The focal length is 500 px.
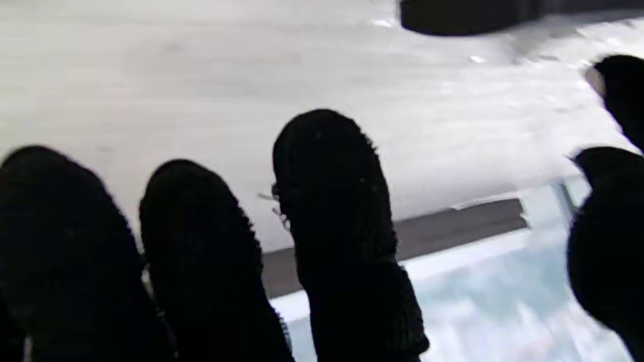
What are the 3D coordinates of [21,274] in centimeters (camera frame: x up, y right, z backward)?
(-1.2, -3.8, -6.1)

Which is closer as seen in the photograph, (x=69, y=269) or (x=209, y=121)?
(x=69, y=269)

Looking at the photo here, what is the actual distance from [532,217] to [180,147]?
0.740 m

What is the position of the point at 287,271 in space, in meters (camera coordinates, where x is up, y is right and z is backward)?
(-0.091, -0.035, -0.492)

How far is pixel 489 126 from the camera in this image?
27.3 centimetres

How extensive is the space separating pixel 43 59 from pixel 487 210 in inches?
27.59

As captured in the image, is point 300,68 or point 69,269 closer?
point 69,269

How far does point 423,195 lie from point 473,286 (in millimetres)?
257

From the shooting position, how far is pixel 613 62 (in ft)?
0.562

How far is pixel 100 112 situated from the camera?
4.51 inches

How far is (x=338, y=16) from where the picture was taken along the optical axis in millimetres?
111

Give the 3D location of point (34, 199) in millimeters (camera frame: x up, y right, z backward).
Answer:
(-2, -38, -63)

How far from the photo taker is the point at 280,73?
0.420ft

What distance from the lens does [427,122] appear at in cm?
22.3

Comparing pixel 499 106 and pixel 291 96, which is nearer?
pixel 291 96

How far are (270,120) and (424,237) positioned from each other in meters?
0.510

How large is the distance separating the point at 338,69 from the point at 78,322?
0.319ft

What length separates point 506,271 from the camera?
2.301 feet

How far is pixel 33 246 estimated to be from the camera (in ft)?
0.202

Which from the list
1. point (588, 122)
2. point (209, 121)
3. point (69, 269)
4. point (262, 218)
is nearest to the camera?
point (69, 269)

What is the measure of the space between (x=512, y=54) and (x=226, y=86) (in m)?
0.103

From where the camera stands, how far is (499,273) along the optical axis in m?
0.690

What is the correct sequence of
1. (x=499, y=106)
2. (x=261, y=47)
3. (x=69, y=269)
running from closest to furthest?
(x=69, y=269), (x=261, y=47), (x=499, y=106)
